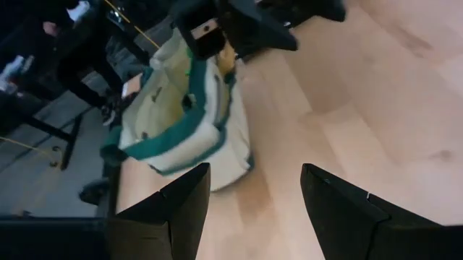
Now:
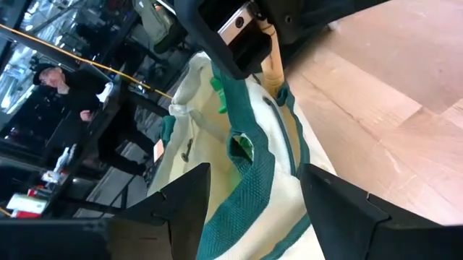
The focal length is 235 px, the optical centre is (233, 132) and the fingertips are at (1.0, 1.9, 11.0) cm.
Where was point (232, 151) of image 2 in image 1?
[184, 102]
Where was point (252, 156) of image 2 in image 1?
[193, 107]
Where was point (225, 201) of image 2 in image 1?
[171, 125]
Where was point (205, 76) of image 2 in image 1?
[183, 44]
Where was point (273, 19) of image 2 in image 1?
[228, 33]
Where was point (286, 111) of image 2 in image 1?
[226, 88]
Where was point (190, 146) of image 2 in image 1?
[159, 92]
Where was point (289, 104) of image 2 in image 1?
[230, 84]
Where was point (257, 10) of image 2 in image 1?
[220, 24]
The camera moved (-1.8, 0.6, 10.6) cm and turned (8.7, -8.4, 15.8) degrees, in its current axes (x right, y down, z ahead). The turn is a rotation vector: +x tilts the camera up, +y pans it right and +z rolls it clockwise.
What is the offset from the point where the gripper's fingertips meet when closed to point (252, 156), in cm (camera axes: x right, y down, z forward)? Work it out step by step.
Match in image 1: (193, 107)
Lens distortion: small
Without the rotation = (193, 107) rotated by (-8.7, 8.4, -15.8) degrees = (227, 149)
Parallax in x = 227 - 252 = -25 px
Pixels from centre = 227 - 233 = -6 px
Depth = (focal length * move right - pixels from centre * move ahead) / parallax = (235 * (-1.8) - (-6) * 10.6) / (-25) = (-423 - (-63.6)) / (-25) = -359.4 / (-25) = 14.4 cm
Right of the camera = (x - centre x) * depth / focal length = (252 - 233) * 14.4 / 235 = 1.2 cm
Down from the camera = (y - centre y) * depth / focal length = (156 - 132) * 14.4 / 235 = 1.5 cm
Offset = (right, down, depth) - fingertips = (1.2, 1.5, 14.4) - (1.0, 1.9, 11.0) = (0.2, -0.4, 3.4) cm
Between the fingers? no
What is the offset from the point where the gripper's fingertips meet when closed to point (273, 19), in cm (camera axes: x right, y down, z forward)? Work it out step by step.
Match in image 1: (228, 33)
Lens distortion: small
Without the rotation = (228, 33) rotated by (-8.7, 8.4, -15.8) degrees = (241, 73)
Parallax in y = 73 - 19 = 54 px
Pixels from centre = 73 - 132 = -59 px
Depth = (focal length * move down - pixels from centre * move ahead) / parallax = (235 * 0.6 - (-59) * 10.6) / 54 = (141 - (-625.4)) / 54 = 766.4 / 54 = 14.2 cm
Right of the camera = (x - centre x) * depth / focal length = (273 - 233) * 14.2 / 235 = 2.4 cm
Down from the camera = (y - centre y) * depth / focal length = (19 - 132) * 14.2 / 235 = -6.8 cm
Offset = (right, down, depth) - fingertips = (2.4, -6.8, 14.2) - (1.0, 1.9, 11.0) = (1.4, -8.7, 3.2) cm
Between the fingers? no
